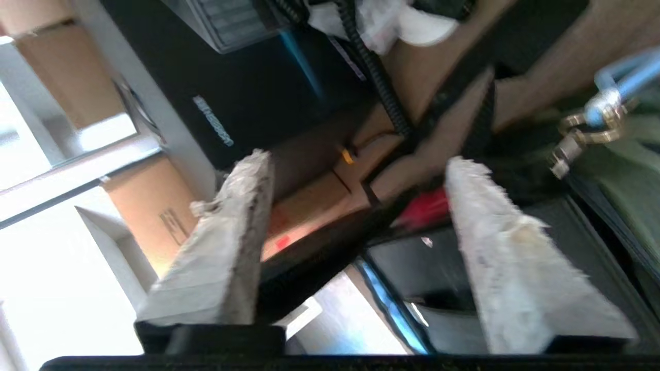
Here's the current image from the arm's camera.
Q: Say the depth of pixel (487,21). (Unit: centimeters) Digits only.
A: 31.3
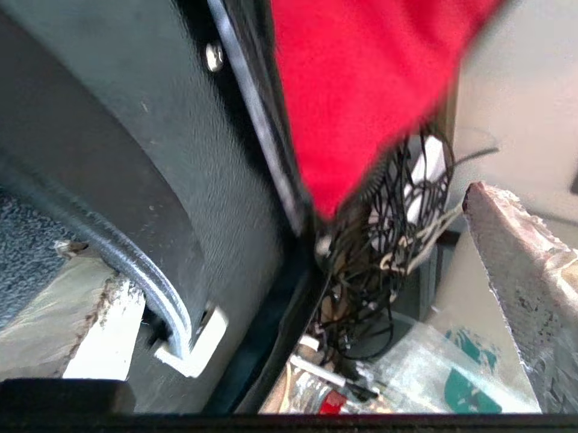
Q: Say the depth of pixel (336,349). (Unit: centimeters) Digits only.
A: 67.1
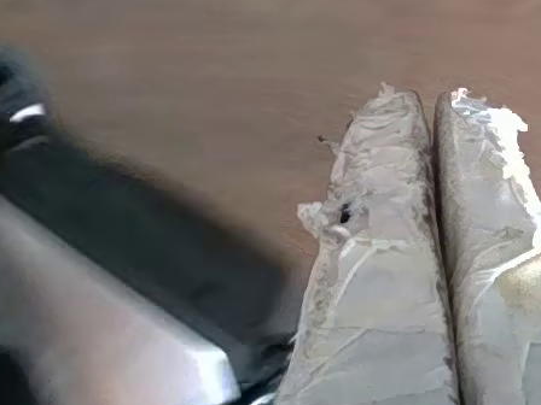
Q: Say the depth of pixel (69,370). (Unit: centimeters) Digits only.
A: 44.3
